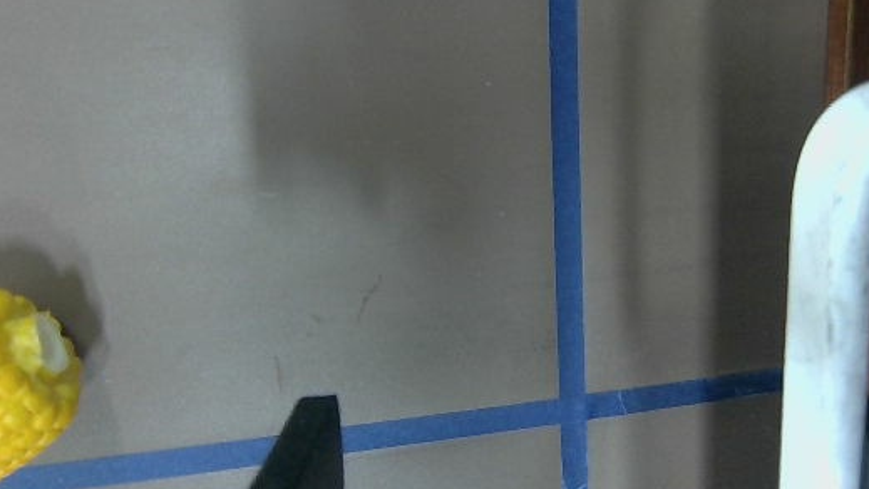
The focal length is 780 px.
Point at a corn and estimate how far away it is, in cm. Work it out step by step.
Position in the image: (25, 365)
Edges: (26, 298), (26, 463)
Span in the image = 463 - 298 = 165 px
Actual span ≈ 4.4 cm
Distance = focal length * actual span / span in the image = 780 * 4.4 / 165 = 20.8 cm
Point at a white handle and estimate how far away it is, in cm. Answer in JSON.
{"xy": [863, 134], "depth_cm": 14.0}
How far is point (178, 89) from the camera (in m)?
0.236
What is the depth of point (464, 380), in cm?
27.1
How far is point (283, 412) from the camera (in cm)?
25.8
